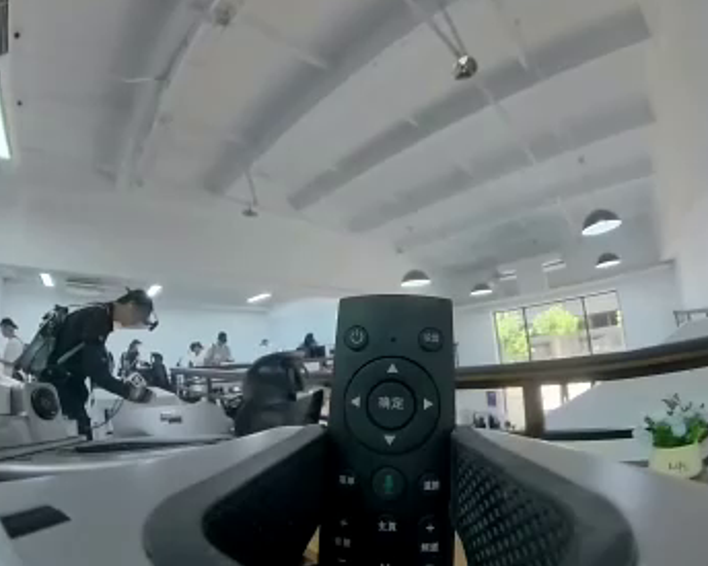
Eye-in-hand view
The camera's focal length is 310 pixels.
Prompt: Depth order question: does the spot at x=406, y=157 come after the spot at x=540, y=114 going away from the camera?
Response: Yes

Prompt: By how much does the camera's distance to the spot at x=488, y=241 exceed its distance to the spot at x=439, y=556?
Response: 5.73m

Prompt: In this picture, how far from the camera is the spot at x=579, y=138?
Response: 3.27m

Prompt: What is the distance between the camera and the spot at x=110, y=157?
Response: 3.23m

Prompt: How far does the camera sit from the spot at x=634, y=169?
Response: 3.47m

